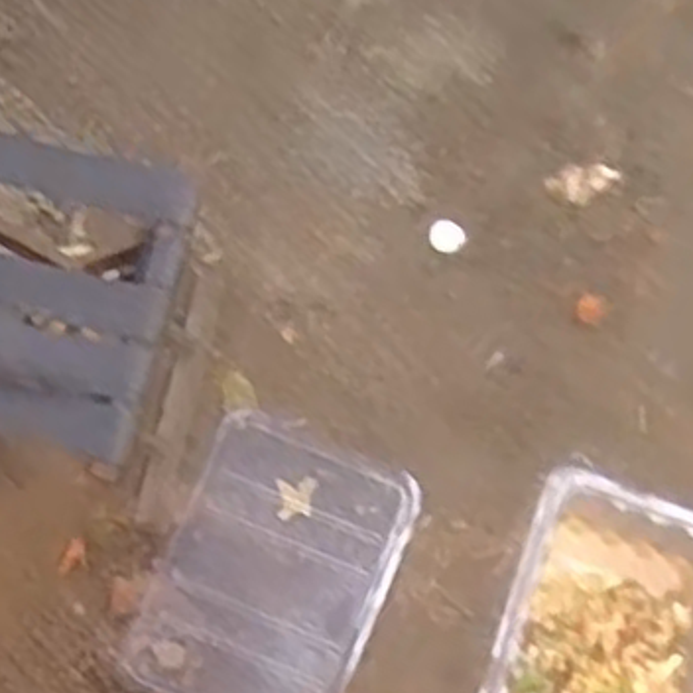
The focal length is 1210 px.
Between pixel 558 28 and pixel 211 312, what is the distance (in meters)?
0.555

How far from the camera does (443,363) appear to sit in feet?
4.588

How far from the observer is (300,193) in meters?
1.455

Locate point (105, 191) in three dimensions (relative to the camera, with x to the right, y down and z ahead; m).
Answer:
(-0.249, -0.159, 1.257)

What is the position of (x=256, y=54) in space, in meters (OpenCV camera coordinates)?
(-0.109, -0.349, 1.491)

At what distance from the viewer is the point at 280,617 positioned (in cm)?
128.0

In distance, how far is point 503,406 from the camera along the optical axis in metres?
1.397

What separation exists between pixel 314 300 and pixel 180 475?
10.03 inches

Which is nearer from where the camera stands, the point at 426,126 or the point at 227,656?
the point at 227,656

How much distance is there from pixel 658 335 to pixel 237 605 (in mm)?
576

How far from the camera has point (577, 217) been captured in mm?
1460

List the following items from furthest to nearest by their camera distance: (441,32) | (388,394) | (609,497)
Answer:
(441,32) > (388,394) > (609,497)

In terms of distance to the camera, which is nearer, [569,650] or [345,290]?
[569,650]

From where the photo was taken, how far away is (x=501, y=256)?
1.441 meters

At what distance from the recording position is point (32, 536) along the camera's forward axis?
4.236ft

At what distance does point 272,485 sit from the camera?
51.99 inches

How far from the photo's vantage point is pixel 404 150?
1477 mm

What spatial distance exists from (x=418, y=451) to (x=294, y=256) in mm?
270

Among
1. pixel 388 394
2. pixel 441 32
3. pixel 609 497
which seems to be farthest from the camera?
pixel 441 32

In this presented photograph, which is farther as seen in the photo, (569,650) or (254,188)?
(254,188)

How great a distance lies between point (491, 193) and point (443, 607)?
0.494 metres

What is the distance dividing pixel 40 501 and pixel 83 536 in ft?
0.203

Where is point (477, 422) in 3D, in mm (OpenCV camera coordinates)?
(149, 87, 1388)
